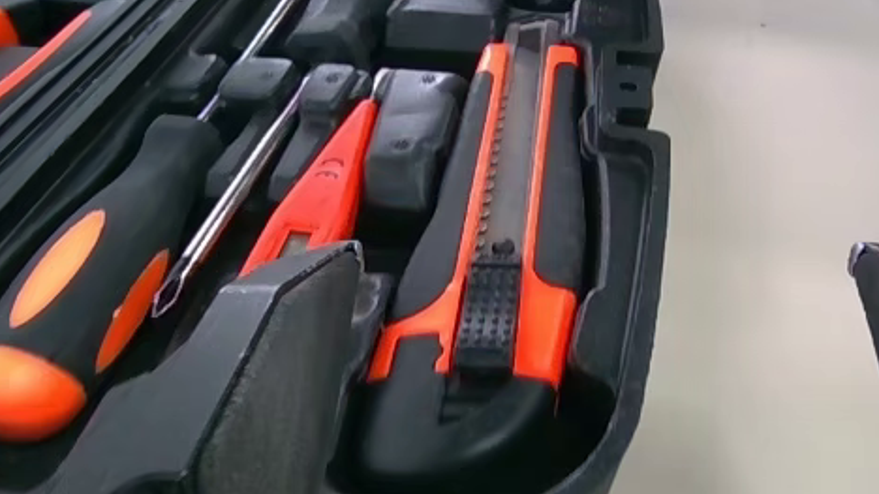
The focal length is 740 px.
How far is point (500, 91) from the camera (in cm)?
20.4
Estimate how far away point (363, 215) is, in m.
0.177
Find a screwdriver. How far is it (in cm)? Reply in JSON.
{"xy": [76, 303], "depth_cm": 14.5}
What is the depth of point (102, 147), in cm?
18.2
